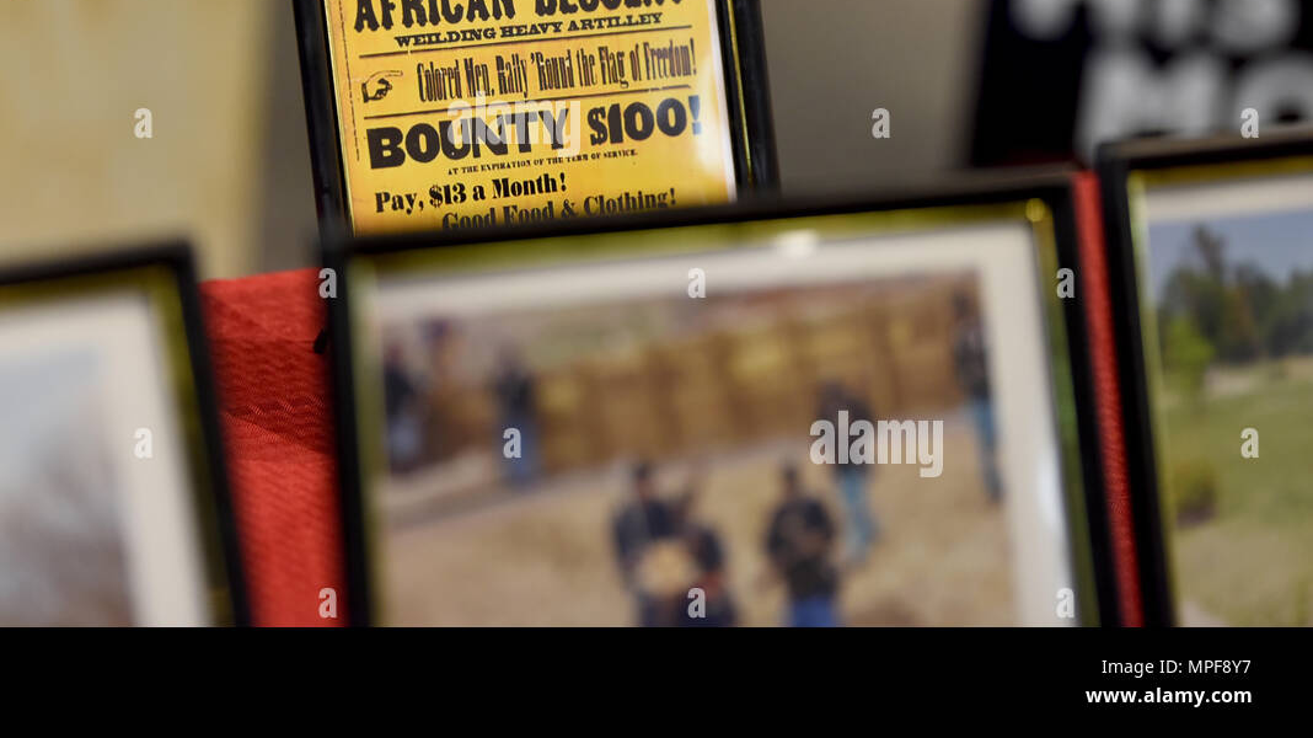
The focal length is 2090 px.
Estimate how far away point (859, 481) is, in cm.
73.9
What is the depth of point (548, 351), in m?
0.725
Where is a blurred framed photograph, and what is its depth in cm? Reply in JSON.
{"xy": [730, 418], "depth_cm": 73.3}
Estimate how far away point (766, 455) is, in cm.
73.5
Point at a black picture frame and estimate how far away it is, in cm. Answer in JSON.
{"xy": [759, 210], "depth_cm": 73.4}
